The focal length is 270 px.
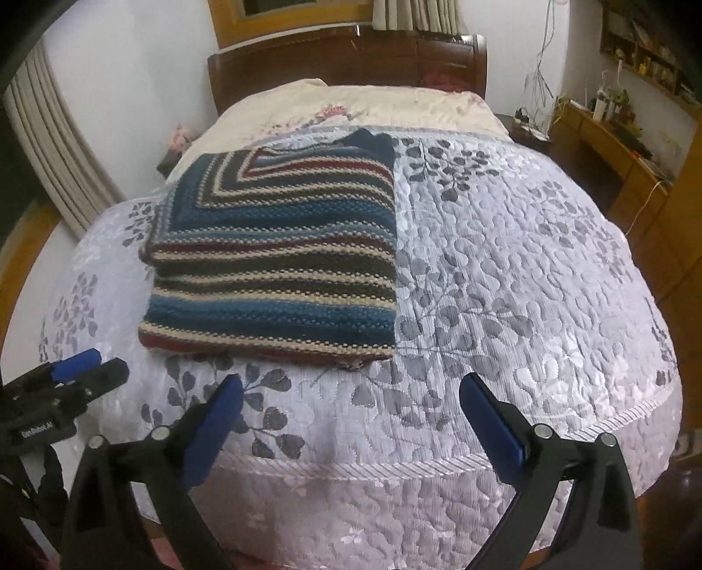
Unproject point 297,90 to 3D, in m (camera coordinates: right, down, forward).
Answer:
(-0.303, -1.174, 1.165)

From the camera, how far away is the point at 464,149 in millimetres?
373

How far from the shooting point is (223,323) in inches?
7.37

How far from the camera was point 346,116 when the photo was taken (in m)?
0.973

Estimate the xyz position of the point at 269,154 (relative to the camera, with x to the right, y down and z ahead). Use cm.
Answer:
(-9.3, -16.3, 26.5)

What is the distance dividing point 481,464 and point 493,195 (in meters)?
0.322

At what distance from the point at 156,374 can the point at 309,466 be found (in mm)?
173

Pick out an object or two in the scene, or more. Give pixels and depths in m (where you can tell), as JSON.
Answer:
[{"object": "dark wooden headboard", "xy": [346, 57]}, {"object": "cream floral quilt", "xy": [360, 105], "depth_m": 1.042}]

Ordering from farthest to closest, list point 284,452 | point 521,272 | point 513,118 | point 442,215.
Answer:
point 513,118, point 442,215, point 521,272, point 284,452

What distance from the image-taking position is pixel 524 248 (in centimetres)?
26.3

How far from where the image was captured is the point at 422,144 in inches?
15.04

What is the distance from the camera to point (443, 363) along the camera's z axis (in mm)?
215

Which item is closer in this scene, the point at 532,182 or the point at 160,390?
the point at 160,390

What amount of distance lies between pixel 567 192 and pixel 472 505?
0.459 m

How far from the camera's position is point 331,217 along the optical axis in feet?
0.700

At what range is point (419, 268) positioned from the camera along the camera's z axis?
0.875ft

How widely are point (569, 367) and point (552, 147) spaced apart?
2.079 m
